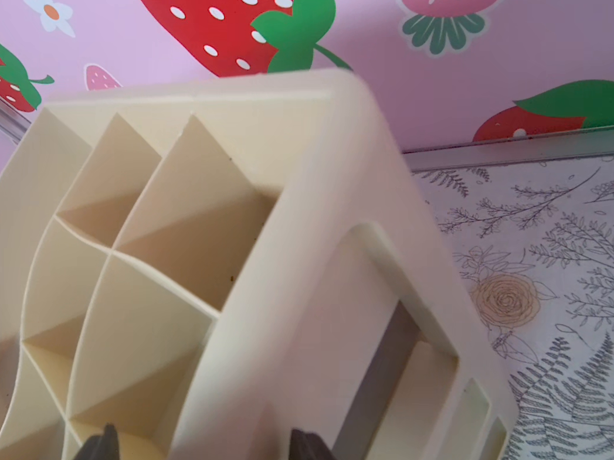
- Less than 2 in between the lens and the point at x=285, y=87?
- No
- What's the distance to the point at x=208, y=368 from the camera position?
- Somewhere near 78 mm.
